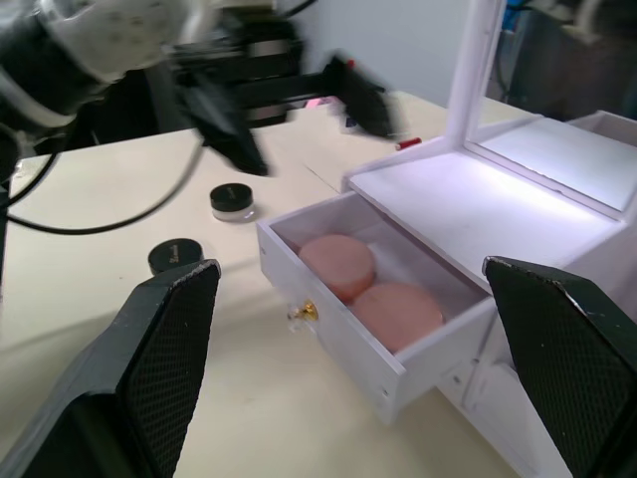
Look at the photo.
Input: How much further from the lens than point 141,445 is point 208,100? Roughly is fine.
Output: 111 millimeters
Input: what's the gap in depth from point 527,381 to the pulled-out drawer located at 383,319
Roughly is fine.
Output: 151 millimeters
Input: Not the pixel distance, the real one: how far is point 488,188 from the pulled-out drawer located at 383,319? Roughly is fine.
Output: 152 millimeters
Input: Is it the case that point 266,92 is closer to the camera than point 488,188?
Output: yes
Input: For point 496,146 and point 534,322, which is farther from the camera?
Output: point 496,146
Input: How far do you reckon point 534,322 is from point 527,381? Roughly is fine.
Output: 14 millimeters
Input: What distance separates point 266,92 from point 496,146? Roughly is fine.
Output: 251 millimeters
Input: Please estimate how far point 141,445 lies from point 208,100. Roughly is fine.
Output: 144 millimeters
